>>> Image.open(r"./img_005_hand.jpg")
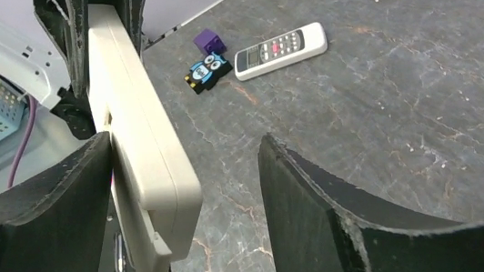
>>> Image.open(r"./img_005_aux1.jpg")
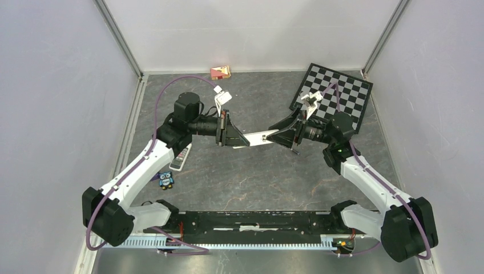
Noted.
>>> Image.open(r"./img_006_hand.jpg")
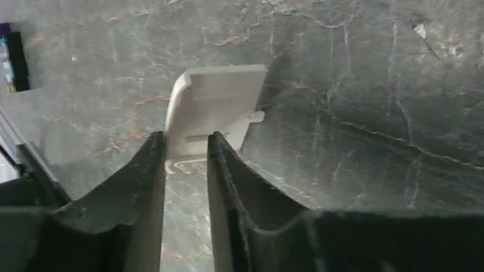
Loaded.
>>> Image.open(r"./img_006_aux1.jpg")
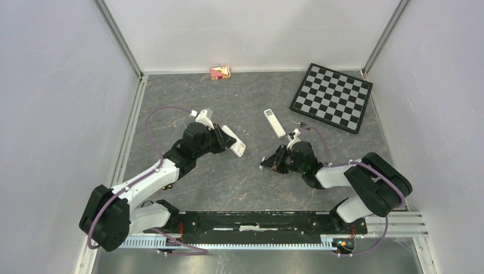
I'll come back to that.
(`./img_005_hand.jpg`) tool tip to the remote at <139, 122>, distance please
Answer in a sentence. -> Distance from the claw tips to the remote at <139, 122> is estimated at 2.2 cm.
